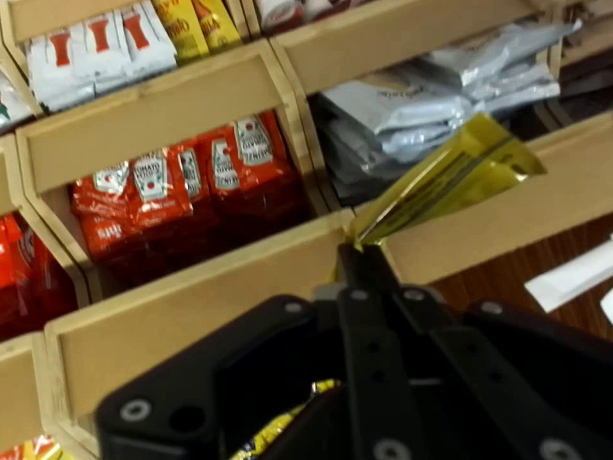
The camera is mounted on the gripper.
### Judge whether the yellow sachet at (447, 176) lies more than 33 cm away from the camera.
No.

### Depth reading at the point at (467, 232)? Use centimetres. Answer in a sentence.
The point at (467, 232) is at a depth of 23.4 cm.

### what depth is the point at (289, 61) at
Use centimetres. Answer in a sentence.
The camera is separated from the point at (289, 61) by 28.8 cm.

### If you measured straight from the yellow sachet at (447, 176) to the point at (348, 145) with a ruler, what would you get? Use centimetres. Answer in a sentence.
The 3D distance between the yellow sachet at (447, 176) and the point at (348, 145) comes to 14.7 cm.

### How far apart are the point at (574, 250) and the point at (289, 61) in real space, point to point? Use centimetres. Answer in a sentence.
A straight line from the point at (574, 250) to the point at (289, 61) would be 18.7 cm long.

